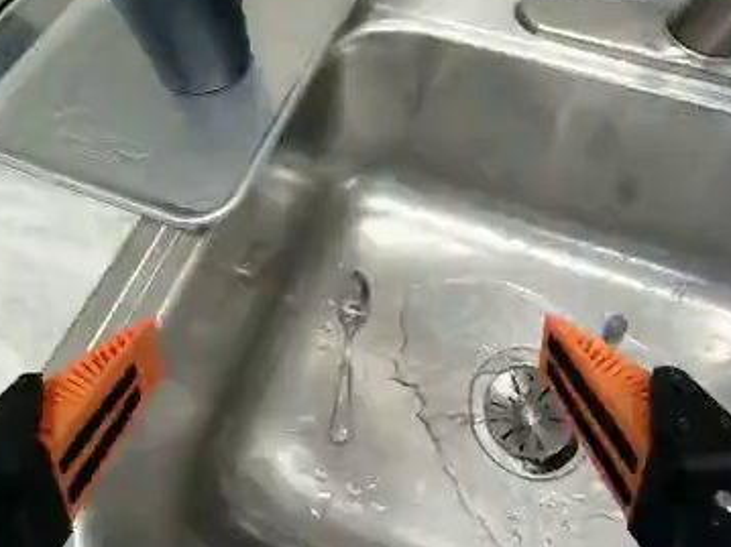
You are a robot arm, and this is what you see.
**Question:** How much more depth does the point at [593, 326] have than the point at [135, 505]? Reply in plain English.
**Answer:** Along the viewing axis, the point at [593, 326] lies beyond the point at [135, 505] by 206 mm.

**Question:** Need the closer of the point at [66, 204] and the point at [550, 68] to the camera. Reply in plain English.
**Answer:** The nearer to the camera, of the point at [66, 204] and the point at [550, 68], is the point at [66, 204].

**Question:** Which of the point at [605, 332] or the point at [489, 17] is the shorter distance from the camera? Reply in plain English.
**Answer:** Comparing the point at [605, 332] with the point at [489, 17], the nearer to the camera is the point at [489, 17].

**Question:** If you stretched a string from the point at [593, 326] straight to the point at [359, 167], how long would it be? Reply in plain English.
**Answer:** The point at [593, 326] and the point at [359, 167] sit about 276 mm from each other.

